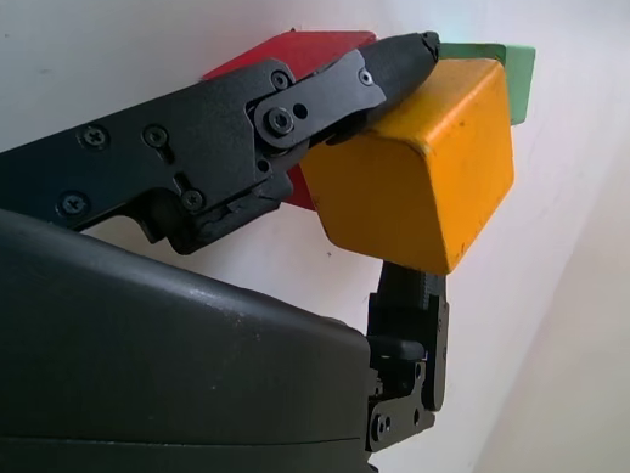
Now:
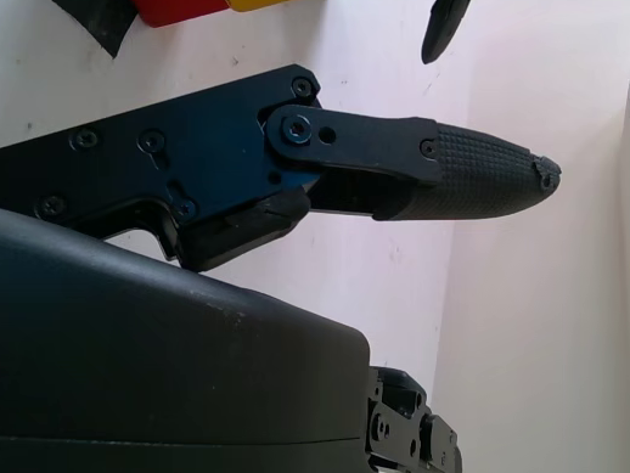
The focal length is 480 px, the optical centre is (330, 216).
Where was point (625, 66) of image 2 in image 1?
out of view
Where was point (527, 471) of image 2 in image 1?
out of view
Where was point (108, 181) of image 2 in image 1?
on the gripper
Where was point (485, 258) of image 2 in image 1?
[562, 396]
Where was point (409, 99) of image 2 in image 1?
[521, 232]
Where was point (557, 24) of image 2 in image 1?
out of view
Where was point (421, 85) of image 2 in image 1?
[540, 216]
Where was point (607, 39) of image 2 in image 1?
out of view
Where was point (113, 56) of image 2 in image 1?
hidden
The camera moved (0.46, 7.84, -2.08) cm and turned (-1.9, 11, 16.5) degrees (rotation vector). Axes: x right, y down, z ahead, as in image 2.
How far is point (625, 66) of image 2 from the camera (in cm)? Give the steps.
Match in image 1: out of view, so can't triangulate
Depth by eye ≈ 74.2 cm
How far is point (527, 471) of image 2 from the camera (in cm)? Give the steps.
Match in image 1: out of view, so can't triangulate
Depth by eye ≈ 61.7 cm
